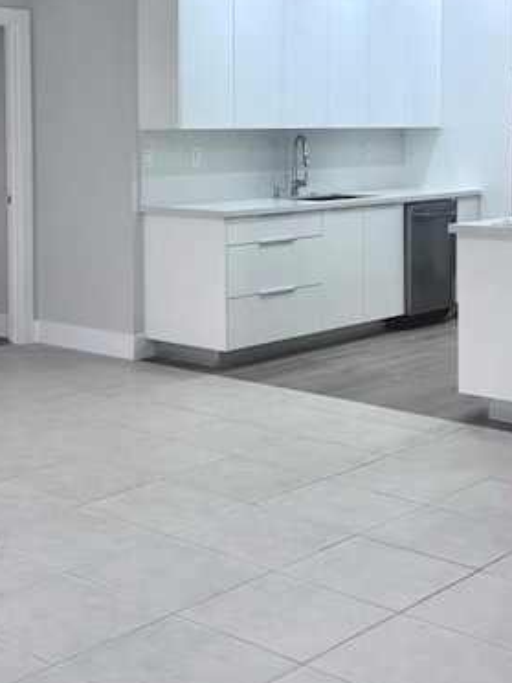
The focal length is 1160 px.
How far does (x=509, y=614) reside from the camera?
10.9ft

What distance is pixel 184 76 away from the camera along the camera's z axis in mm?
6278

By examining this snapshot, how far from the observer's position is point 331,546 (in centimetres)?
381

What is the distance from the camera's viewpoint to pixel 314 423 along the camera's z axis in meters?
5.37

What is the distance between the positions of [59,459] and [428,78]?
4687mm

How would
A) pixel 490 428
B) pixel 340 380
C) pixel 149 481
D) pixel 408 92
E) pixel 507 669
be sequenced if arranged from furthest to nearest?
1. pixel 408 92
2. pixel 340 380
3. pixel 490 428
4. pixel 149 481
5. pixel 507 669

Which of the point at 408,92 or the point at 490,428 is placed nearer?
the point at 490,428

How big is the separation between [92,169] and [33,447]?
7.65 feet

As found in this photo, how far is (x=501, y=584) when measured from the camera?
3534 mm

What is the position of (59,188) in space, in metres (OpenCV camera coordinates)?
(-1.19, -0.93, 6.94)

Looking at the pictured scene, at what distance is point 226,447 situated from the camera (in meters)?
4.94

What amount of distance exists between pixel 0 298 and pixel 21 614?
4385mm

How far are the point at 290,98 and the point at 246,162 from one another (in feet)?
2.01

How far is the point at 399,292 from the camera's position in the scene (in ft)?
25.2

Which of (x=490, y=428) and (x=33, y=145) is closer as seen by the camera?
(x=490, y=428)

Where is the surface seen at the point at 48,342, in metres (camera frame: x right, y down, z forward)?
(-1.29, 0.01, 7.19)

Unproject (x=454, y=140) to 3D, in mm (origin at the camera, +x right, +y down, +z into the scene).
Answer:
(1426, -1453, 8437)

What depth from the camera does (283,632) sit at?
3.17 m

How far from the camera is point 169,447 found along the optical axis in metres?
4.92

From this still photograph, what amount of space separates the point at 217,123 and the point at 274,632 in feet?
12.9

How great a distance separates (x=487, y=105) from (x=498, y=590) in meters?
5.38

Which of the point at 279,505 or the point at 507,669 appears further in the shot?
the point at 279,505

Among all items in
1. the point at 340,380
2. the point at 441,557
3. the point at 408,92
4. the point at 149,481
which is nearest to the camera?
the point at 441,557
